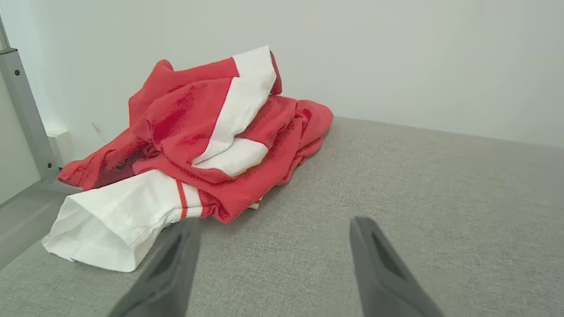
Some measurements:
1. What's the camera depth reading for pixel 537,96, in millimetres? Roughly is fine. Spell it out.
six hundred two millimetres
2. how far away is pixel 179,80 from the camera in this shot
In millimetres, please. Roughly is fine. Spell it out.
three hundred forty-seven millimetres
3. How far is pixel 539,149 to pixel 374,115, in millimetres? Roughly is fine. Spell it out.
two hundred ninety-nine millimetres
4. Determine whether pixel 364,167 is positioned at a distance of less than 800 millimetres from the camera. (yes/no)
yes
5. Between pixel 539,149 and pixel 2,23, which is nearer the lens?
pixel 539,149
